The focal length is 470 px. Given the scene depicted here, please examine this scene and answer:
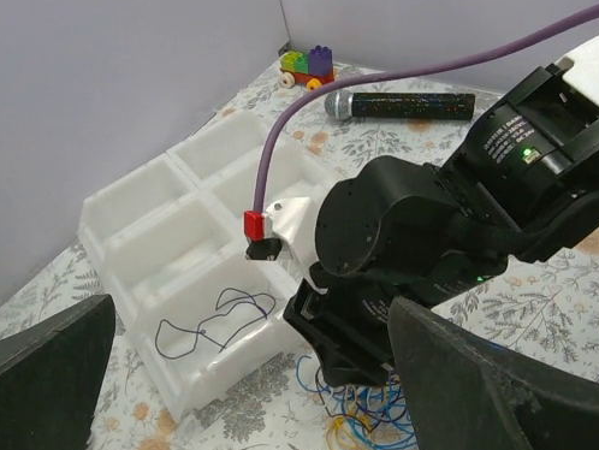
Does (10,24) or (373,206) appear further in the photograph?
(10,24)

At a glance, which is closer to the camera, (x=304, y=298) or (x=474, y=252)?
(x=474, y=252)

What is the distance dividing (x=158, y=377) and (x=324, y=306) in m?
0.27

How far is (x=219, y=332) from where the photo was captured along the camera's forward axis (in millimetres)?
575

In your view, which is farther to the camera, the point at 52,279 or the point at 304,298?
the point at 52,279

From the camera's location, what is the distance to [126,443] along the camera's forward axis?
1.651 ft

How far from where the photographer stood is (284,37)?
1.02 meters

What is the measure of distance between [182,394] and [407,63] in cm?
71.6

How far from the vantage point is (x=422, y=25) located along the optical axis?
83.9 centimetres

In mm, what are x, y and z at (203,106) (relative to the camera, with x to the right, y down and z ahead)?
(-183, -225, 897)

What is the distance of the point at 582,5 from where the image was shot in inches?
26.98

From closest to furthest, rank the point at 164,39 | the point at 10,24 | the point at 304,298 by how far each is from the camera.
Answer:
the point at 304,298 < the point at 10,24 < the point at 164,39

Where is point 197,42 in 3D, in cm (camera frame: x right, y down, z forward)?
(-18.0, -32.1, 83.4)

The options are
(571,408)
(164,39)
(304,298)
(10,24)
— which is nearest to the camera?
(571,408)

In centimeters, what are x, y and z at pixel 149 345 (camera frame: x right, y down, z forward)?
(-17.5, 14.1, 53.1)

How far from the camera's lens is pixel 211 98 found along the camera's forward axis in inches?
35.61

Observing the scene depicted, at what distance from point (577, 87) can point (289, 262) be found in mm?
392

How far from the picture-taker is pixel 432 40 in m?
0.85

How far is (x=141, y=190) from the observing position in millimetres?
714

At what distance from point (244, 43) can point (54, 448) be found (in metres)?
0.92

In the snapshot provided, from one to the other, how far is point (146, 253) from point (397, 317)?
0.55 m

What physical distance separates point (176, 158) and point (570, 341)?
55.5cm

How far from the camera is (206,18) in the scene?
0.83m
